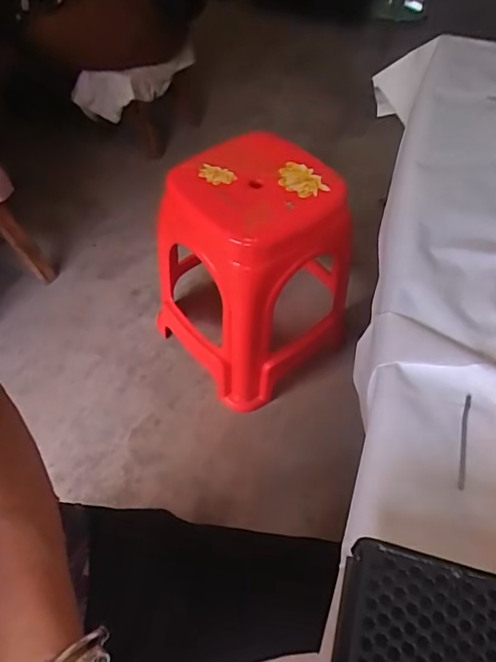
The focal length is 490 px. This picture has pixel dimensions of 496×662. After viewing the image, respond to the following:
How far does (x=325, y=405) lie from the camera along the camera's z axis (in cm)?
109.7

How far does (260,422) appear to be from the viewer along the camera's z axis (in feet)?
3.666

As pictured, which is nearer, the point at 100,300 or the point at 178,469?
the point at 178,469

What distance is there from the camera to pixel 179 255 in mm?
1206

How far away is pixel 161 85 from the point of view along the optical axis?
1.502m

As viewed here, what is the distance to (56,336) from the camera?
1307 mm

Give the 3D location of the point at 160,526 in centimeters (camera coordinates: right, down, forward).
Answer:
(-8.9, 19.9, 49.9)

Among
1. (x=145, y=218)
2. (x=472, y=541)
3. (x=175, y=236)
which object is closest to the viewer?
(x=472, y=541)

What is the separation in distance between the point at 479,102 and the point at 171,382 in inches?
33.48

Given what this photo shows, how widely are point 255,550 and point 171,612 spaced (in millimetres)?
99

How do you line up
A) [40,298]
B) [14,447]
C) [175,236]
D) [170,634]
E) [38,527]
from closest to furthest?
1. [38,527]
2. [14,447]
3. [170,634]
4. [175,236]
5. [40,298]

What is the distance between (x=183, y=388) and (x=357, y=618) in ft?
2.903

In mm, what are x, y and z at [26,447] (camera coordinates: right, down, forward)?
(-158, 83, 349)

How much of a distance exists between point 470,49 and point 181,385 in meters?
0.874

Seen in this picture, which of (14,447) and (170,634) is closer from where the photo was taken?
(14,447)

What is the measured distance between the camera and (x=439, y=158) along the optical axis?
72.1 centimetres

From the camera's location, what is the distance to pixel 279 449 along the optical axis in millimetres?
1077

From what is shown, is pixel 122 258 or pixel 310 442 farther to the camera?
pixel 122 258

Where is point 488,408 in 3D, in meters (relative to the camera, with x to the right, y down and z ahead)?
(0.242, 0.078, 0.491)

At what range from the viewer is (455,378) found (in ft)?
1.697

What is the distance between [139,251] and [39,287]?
1.010 ft

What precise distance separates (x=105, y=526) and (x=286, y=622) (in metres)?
0.202

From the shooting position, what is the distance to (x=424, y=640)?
31.6cm
